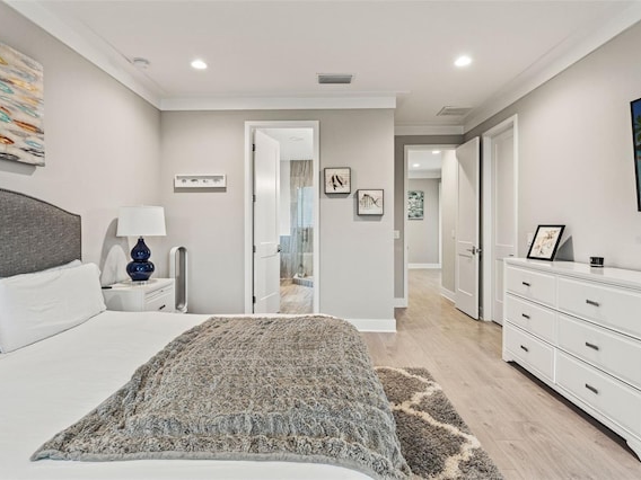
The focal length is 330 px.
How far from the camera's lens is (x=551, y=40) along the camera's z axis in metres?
2.60

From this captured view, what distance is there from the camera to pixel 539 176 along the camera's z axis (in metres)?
3.15

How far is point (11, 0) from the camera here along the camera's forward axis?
6.34ft

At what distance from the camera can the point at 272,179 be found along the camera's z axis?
435 centimetres

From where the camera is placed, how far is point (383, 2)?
2164 millimetres

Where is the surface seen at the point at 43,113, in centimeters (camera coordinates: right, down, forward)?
(-180, -82, 212)

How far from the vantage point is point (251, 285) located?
3773 millimetres

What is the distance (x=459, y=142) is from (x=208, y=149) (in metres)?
3.57

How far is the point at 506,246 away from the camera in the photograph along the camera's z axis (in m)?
3.90

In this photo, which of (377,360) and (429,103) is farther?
(429,103)

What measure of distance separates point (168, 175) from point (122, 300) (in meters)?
1.73

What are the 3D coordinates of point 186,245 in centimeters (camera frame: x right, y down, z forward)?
(-154, 6, 378)

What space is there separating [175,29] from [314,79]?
1323mm

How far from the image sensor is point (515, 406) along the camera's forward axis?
7.27ft

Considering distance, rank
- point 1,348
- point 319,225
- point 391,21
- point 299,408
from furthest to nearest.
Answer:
point 319,225 > point 391,21 > point 1,348 > point 299,408

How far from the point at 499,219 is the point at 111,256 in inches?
164

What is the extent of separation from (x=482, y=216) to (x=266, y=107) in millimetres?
2957

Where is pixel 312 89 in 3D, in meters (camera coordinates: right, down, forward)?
(-0.09, -1.60, 3.52)

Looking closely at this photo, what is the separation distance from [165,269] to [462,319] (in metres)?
3.71

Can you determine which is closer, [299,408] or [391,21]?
[299,408]

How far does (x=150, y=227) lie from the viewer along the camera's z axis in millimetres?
2810

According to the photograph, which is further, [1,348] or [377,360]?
[377,360]

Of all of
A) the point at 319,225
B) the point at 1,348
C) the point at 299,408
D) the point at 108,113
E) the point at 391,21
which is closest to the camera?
the point at 299,408
